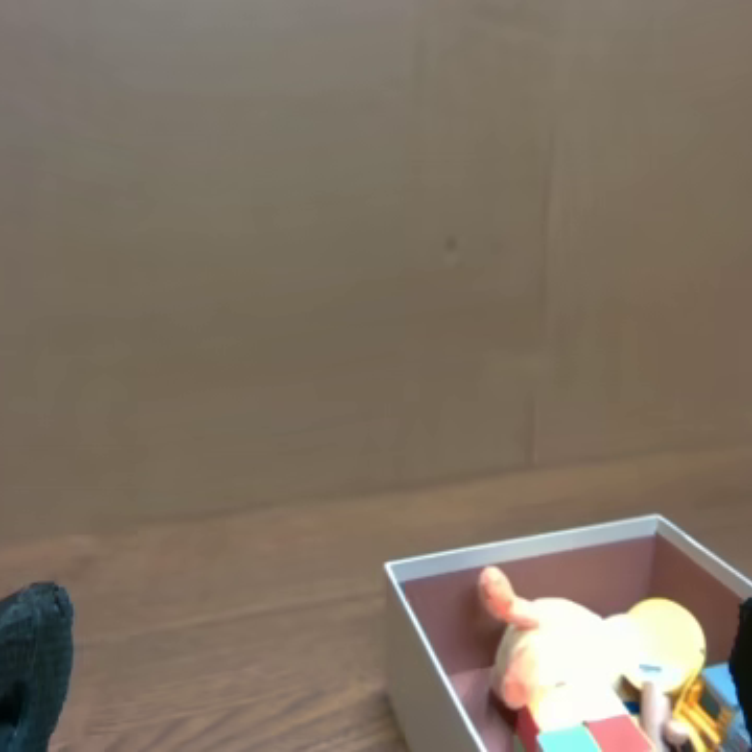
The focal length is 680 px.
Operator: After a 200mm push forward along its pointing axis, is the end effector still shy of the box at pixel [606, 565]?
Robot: yes
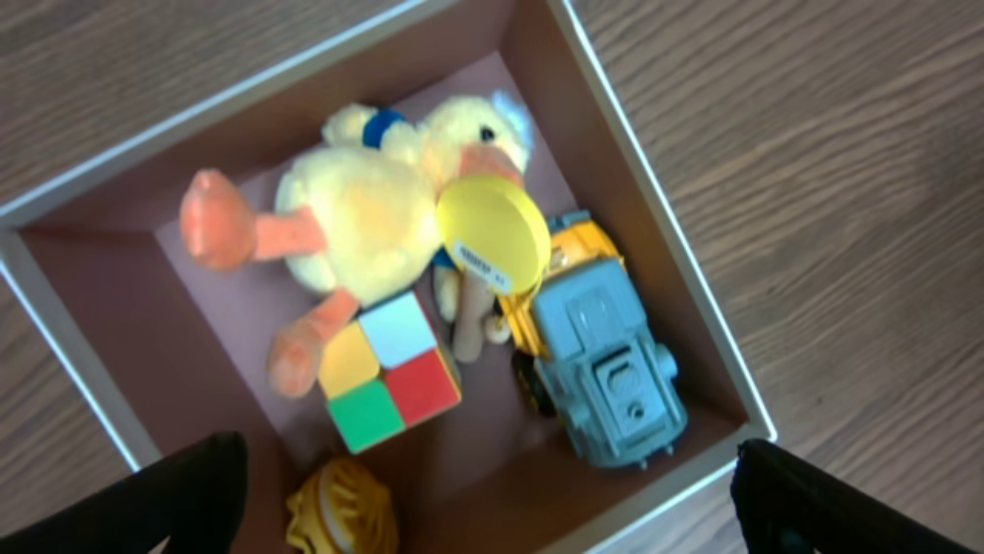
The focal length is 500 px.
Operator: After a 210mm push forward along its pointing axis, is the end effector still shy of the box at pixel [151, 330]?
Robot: no
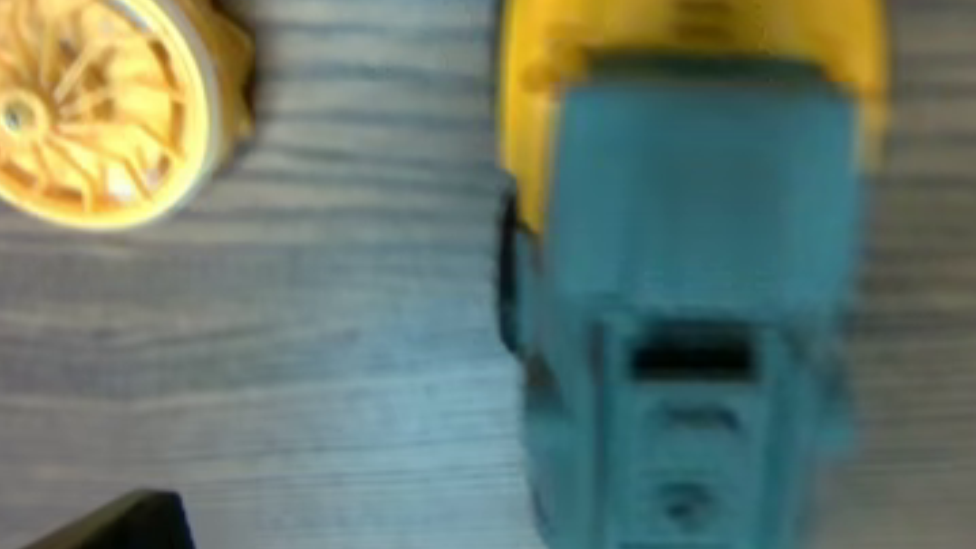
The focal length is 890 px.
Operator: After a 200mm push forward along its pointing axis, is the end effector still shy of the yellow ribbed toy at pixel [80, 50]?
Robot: no
